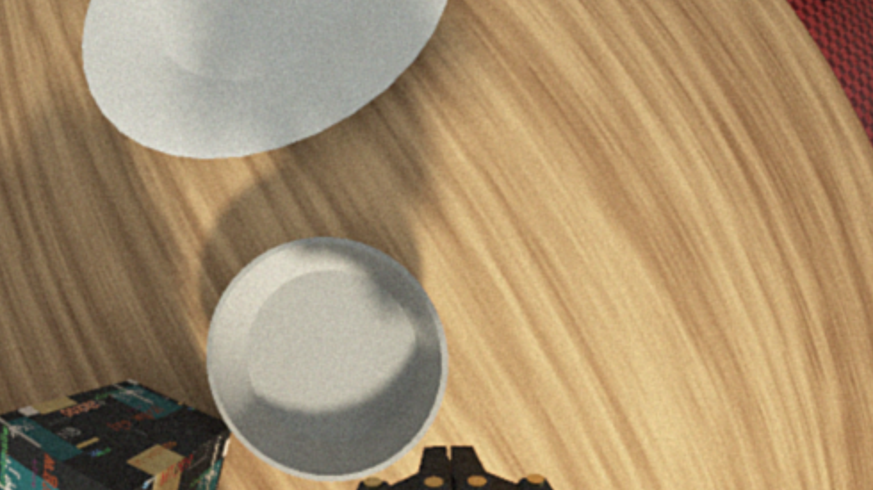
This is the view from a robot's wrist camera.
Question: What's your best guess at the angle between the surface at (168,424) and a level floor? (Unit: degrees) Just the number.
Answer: 90

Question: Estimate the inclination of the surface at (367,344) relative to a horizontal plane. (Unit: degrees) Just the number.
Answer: 0

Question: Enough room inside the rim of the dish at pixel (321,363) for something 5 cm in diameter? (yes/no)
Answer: Yes.

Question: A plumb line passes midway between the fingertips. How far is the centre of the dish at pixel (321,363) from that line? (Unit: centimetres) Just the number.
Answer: 5

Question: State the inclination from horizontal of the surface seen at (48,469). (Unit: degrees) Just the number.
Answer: 0

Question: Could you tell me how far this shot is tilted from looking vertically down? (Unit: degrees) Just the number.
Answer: 7

